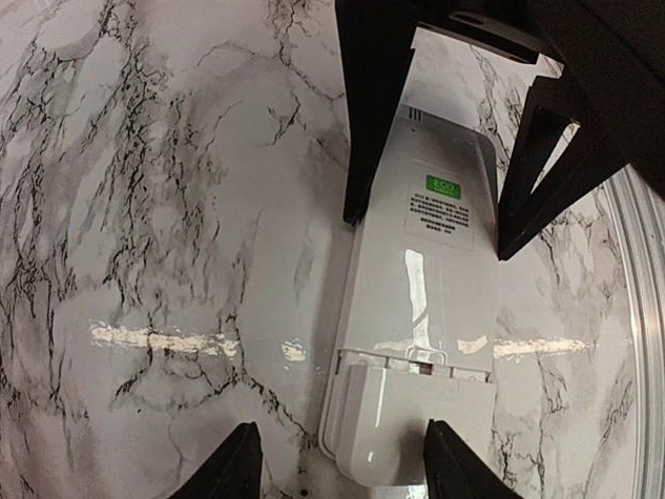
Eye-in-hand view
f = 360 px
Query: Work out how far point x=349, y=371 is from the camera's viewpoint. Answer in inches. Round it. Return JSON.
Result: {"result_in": 4}
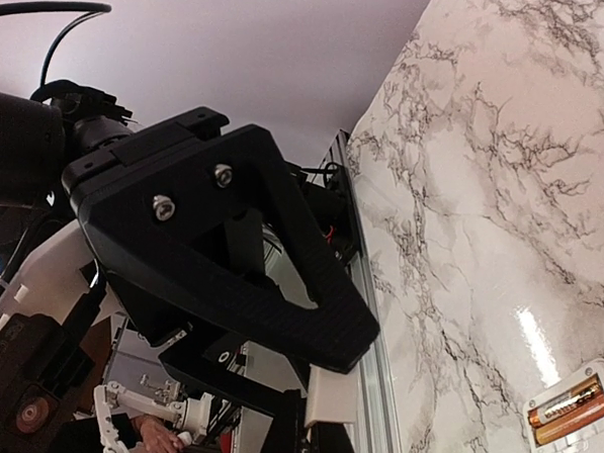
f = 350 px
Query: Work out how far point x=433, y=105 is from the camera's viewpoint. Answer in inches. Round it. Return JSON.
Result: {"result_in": 14}
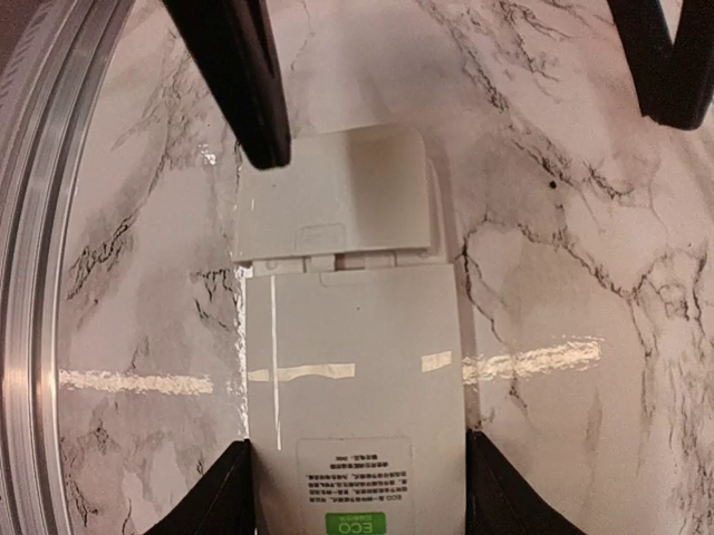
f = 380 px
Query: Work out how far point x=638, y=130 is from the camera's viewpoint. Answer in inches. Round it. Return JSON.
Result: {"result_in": 5}
